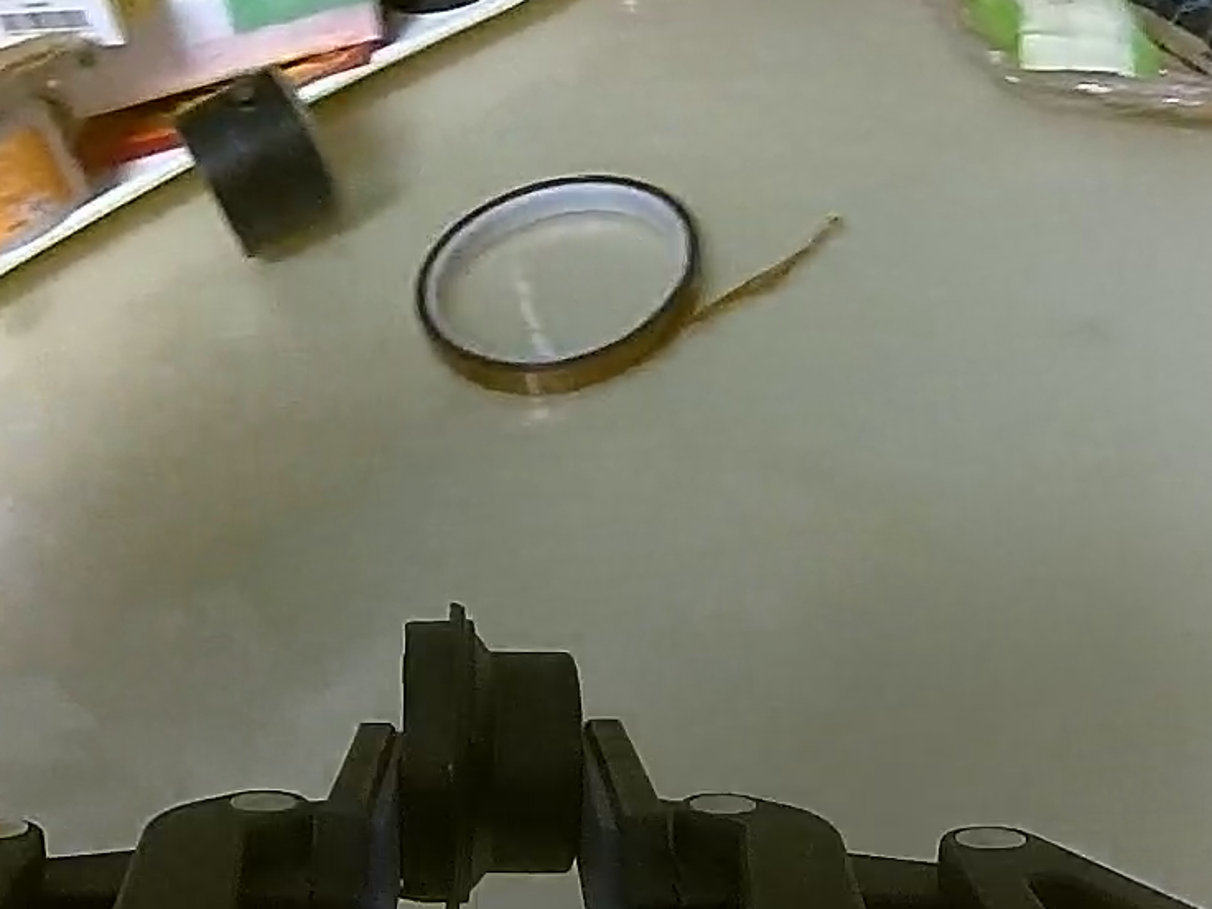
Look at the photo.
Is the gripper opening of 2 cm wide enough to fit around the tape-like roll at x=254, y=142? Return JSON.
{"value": false}
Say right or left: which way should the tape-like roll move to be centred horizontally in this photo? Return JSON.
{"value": "right"}
